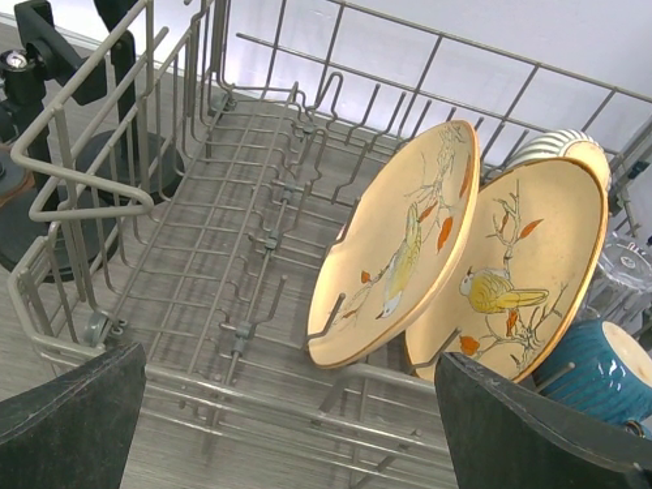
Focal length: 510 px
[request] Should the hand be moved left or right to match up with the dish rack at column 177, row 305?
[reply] left
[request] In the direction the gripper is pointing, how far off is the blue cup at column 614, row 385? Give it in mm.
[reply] 102 millimetres
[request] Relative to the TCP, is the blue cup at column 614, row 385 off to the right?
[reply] yes
